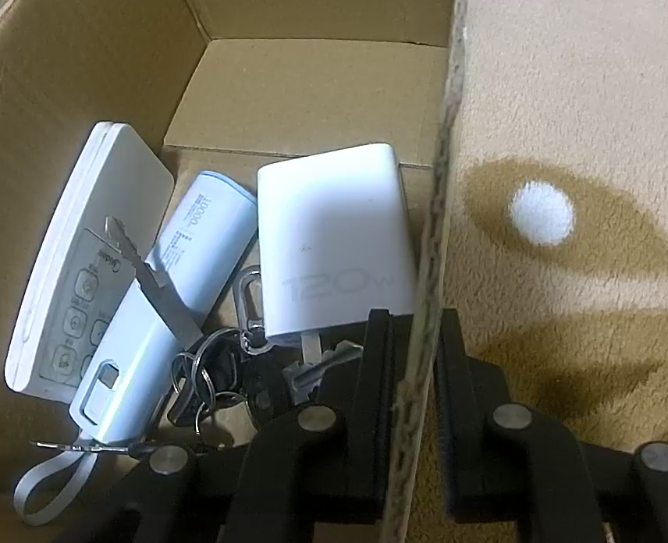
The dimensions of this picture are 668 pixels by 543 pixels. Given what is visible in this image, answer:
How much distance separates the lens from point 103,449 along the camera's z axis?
0.498 ft

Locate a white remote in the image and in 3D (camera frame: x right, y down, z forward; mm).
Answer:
(88, 260), at (-92, -1, 164)

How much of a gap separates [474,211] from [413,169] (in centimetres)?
3.0

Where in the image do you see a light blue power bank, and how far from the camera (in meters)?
(207, 239), 0.170 meters

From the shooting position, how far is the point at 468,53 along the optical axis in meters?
0.212

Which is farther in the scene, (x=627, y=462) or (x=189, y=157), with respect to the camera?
(x=189, y=157)

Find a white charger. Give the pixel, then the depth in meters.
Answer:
[334, 241], 0.158 meters

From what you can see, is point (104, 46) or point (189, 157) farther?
point (189, 157)

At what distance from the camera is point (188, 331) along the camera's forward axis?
16.2 centimetres

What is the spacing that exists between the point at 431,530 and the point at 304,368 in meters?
0.072

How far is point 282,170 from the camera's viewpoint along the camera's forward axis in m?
0.170

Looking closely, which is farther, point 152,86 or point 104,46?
point 152,86

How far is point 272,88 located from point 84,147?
9.4 cm

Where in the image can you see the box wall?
[442, 182]

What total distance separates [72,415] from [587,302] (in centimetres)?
19.6

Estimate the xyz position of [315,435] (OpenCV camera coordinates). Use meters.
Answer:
(-0.004, 0.028, 0.078)

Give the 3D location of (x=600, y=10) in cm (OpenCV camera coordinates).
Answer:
(14.7, -14.5, 21.0)

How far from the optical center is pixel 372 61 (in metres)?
0.211

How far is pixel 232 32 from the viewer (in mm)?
228

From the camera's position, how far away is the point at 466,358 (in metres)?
0.094

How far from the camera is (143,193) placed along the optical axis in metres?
0.189
